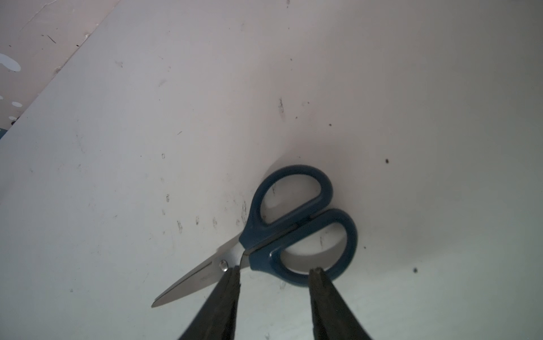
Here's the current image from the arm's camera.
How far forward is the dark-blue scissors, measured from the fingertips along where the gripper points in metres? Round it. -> Close to 0.03 metres.
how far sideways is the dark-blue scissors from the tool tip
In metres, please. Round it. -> 0.01 metres to the left or so.
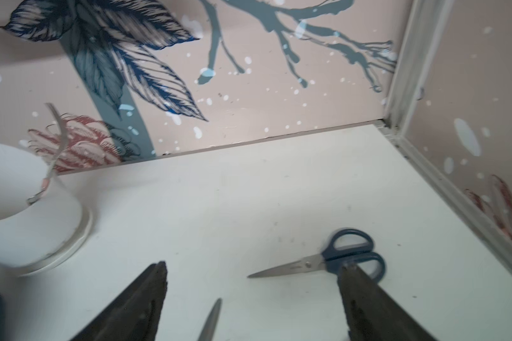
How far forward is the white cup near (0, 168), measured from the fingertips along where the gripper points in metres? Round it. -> Close to 0.20 metres.
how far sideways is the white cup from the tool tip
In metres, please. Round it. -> 0.36 metres to the left or so.
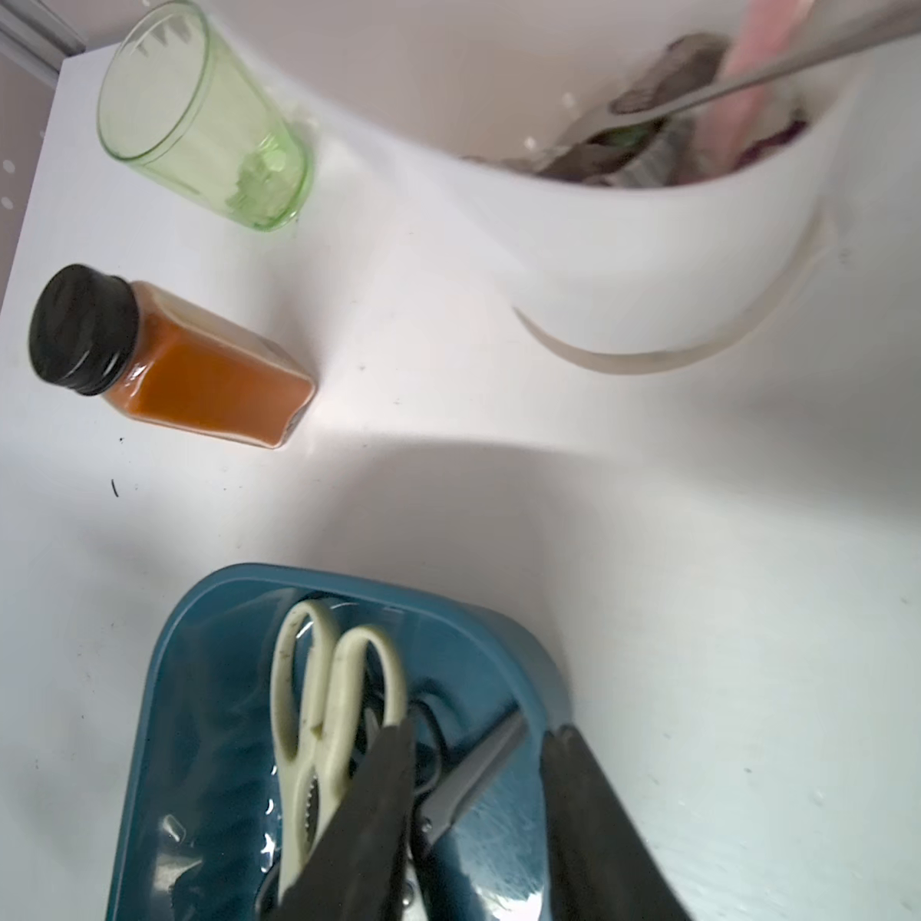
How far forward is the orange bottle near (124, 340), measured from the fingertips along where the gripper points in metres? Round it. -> Close to 0.12 metres.
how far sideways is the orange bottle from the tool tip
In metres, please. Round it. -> 0.12 metres to the left or so.
